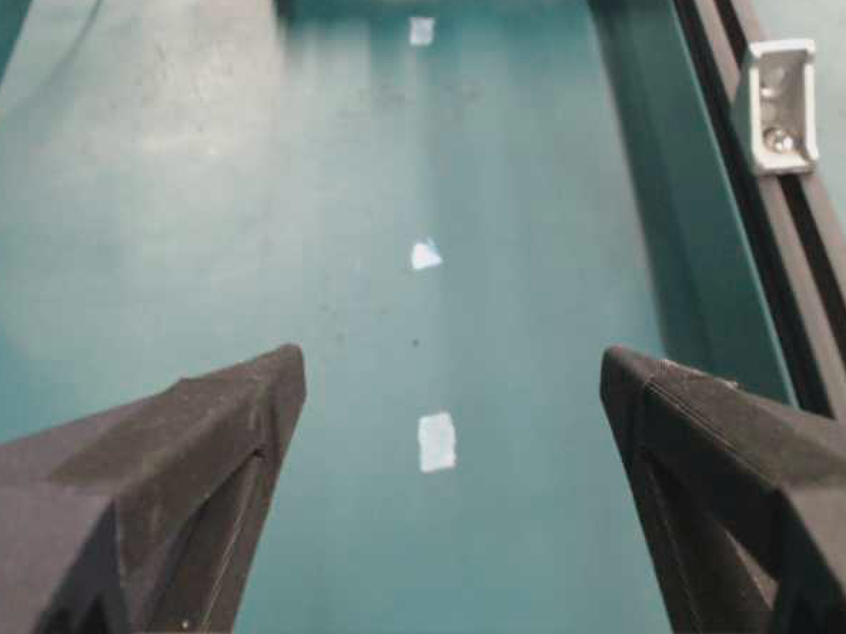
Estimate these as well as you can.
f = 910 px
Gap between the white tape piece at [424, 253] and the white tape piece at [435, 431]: 5.6 cm
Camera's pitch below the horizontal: 53°
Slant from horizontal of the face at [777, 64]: 80°
